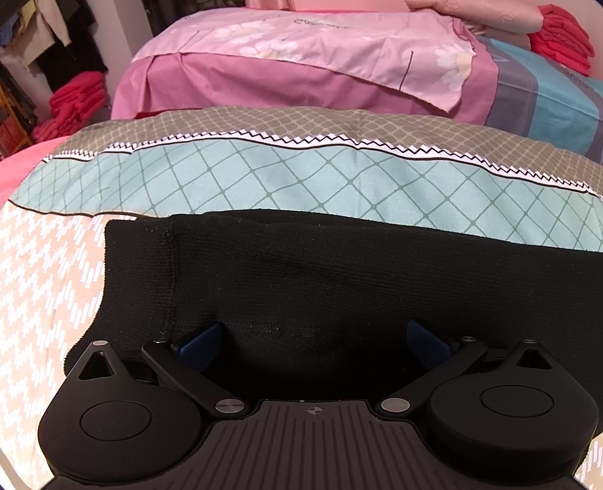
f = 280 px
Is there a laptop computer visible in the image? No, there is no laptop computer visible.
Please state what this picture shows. The picture shows a piece of black fabric lying on a patterned cloth in front of a gripper, with more colorful bedding in the background.
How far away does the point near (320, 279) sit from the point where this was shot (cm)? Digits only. 14
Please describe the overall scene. A black gripper with two fingers is positioned at a black piece of fabric that rests on a surface covered with patterned cloth. Behind it is another surface covered with pink, purple and blue bedding, with folded red fabric at the upper right. More red fabric and some hanging garments appear at the left.
